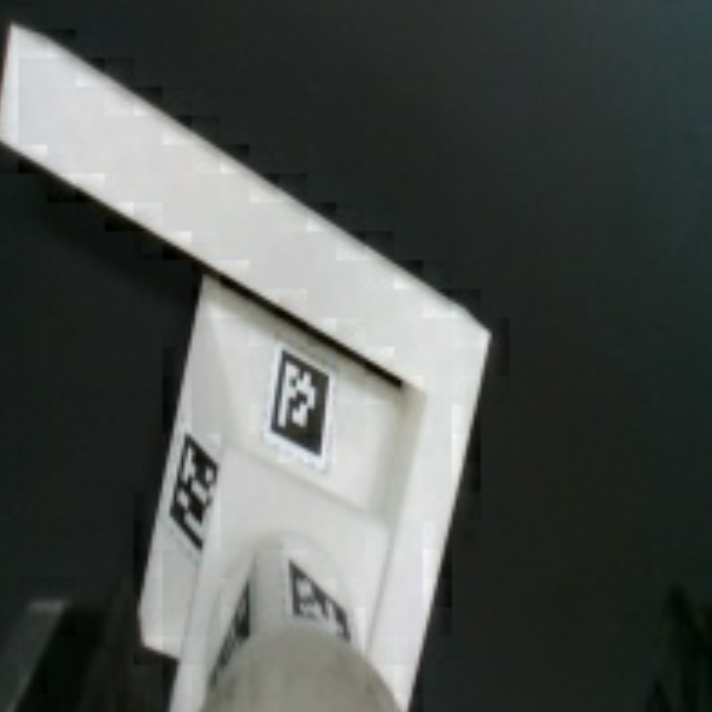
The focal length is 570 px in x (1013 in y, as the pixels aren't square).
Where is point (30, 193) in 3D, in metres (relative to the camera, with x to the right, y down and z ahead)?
(-0.117, -0.033, 0.209)

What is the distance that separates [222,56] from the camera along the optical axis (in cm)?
21.4

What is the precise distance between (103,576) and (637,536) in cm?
24.0

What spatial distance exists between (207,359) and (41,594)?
87mm

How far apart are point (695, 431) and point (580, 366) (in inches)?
2.62

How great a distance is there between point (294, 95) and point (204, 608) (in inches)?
4.42

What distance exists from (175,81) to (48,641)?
0.533 feet

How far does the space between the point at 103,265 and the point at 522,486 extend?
183mm

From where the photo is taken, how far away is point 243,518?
0.559ft

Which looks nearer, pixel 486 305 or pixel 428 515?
pixel 428 515

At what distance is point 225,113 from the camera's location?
21.7 cm

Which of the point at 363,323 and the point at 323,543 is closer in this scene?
the point at 323,543

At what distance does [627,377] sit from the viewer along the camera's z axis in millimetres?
262

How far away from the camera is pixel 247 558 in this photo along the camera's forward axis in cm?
17.2

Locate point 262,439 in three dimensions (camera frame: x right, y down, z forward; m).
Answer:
(-0.034, 0.017, 0.207)

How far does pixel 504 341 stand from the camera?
0.249 m

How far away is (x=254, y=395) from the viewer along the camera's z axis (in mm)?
210

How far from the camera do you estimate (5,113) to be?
17.8 centimetres

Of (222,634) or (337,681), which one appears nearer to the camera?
(337,681)

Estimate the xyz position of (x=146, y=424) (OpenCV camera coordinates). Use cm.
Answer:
(-8.1, 1.5, 22.5)

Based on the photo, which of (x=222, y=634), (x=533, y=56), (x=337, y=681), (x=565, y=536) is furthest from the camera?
(x=565, y=536)

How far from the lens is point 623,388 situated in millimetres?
263

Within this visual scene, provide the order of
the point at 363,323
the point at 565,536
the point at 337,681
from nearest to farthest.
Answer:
the point at 337,681 → the point at 363,323 → the point at 565,536
